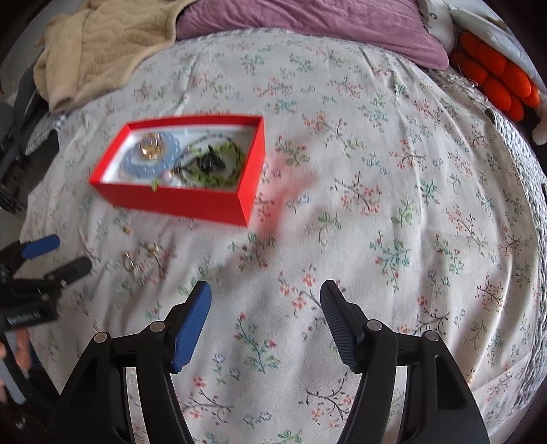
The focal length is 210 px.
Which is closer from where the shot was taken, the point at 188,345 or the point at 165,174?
the point at 188,345

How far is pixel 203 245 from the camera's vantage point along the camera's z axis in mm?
188

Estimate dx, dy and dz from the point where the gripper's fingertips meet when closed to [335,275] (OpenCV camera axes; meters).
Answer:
(0.055, 0.000, 0.038)

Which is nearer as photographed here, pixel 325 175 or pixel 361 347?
pixel 361 347

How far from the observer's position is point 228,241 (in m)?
0.189

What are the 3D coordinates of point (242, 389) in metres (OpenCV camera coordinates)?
(-0.021, 0.129, 0.135)

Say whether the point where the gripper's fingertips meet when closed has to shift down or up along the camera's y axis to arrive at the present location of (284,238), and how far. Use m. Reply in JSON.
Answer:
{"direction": "up", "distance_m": 0.030}

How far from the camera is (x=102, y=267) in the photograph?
0.183 meters

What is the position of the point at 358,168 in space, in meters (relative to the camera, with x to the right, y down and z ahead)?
(0.099, -0.069, 0.210)

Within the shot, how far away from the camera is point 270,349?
0.149 m

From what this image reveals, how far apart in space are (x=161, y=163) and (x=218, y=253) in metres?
0.107

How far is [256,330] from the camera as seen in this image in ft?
0.514

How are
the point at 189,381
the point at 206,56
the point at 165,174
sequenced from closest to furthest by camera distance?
the point at 189,381
the point at 165,174
the point at 206,56

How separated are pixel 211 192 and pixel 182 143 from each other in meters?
0.094

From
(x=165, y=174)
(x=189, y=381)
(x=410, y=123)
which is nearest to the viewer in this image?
(x=189, y=381)

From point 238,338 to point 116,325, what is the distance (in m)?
0.131

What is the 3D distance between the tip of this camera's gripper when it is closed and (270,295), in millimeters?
39

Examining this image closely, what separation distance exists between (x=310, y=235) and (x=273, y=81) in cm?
25.5

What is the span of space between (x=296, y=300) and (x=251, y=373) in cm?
7.2

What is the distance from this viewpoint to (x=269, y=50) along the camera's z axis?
274 mm

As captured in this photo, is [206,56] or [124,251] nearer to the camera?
[124,251]

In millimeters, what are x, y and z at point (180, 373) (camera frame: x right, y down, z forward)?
(-77, 125, 142)

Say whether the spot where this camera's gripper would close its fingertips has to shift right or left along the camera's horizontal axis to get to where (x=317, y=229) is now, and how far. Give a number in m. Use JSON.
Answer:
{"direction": "right", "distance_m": 0.042}

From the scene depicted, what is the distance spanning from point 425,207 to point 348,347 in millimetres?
200

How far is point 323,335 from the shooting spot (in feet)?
0.495

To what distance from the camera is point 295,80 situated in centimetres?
26.5

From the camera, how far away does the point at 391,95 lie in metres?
0.241
